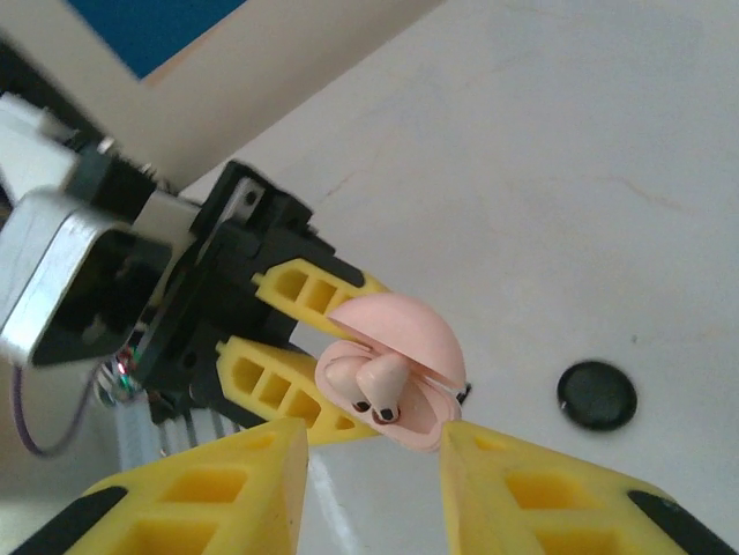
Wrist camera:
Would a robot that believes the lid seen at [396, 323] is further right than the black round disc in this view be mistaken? Yes.
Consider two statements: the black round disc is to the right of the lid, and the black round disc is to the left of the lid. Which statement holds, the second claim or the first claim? The first claim.
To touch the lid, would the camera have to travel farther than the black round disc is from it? No.
